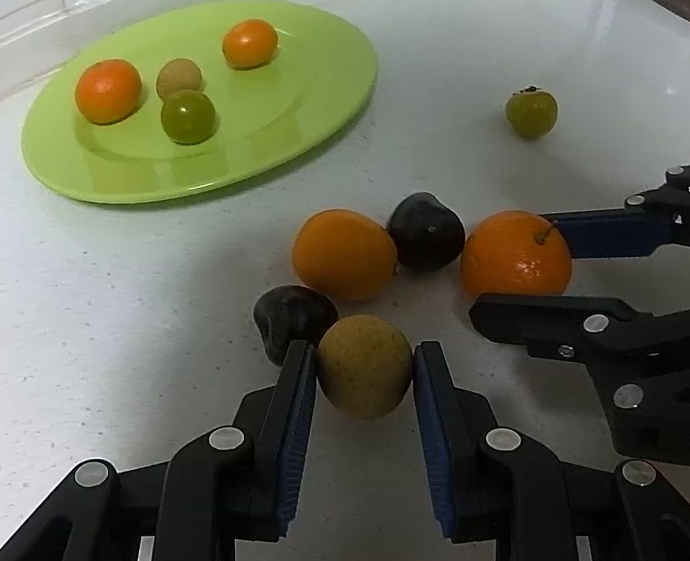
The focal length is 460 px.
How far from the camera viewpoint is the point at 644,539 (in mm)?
51

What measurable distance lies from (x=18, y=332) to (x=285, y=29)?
0.251 m

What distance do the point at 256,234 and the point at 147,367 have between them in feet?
0.236

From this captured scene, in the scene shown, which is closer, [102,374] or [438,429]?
[438,429]

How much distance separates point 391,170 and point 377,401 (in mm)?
130

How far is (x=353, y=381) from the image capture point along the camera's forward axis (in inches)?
4.55

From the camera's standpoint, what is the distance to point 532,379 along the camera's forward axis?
152 mm

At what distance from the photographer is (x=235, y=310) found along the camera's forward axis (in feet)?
0.556

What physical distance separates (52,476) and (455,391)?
142 mm

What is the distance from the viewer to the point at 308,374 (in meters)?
0.111

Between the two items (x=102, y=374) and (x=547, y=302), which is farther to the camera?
(x=102, y=374)

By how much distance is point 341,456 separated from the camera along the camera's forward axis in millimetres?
139

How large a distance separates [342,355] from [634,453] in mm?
76

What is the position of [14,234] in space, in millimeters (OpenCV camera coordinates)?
(-173, -19, 191)

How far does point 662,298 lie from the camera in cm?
17.1

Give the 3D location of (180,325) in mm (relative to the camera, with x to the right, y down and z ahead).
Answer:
(-62, 18, 165)

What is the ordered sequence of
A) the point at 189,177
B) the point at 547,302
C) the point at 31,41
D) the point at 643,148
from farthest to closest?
the point at 31,41 > the point at 643,148 > the point at 189,177 > the point at 547,302

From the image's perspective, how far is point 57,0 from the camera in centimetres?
25.6

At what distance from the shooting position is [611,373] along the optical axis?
0.319 feet

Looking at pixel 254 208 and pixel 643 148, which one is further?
pixel 643 148

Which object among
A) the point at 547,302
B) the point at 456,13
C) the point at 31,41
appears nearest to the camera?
the point at 547,302

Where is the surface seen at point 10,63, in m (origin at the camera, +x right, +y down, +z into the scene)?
(-0.272, -0.164, 0.260)

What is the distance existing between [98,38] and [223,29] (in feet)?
0.370
